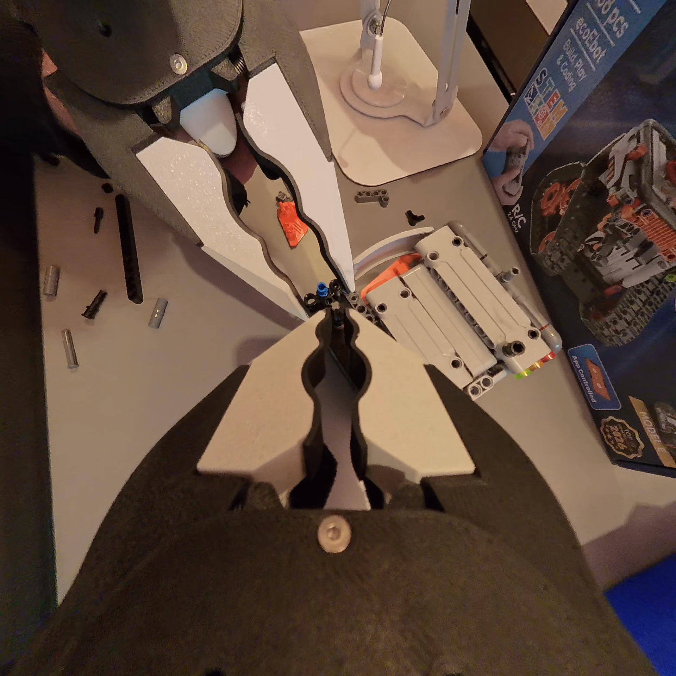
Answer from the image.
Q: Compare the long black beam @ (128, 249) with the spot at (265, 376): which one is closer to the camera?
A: the spot at (265, 376)
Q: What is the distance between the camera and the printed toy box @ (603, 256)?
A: 0.203 m
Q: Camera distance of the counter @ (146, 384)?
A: 0.216 m
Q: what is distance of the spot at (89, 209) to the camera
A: 0.251 m
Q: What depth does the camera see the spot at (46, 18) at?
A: 0.095 m
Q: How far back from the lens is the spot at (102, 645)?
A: 0.038 m
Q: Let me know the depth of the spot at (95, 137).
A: 0.110 m
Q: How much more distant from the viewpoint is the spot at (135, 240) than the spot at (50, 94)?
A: 0.087 m
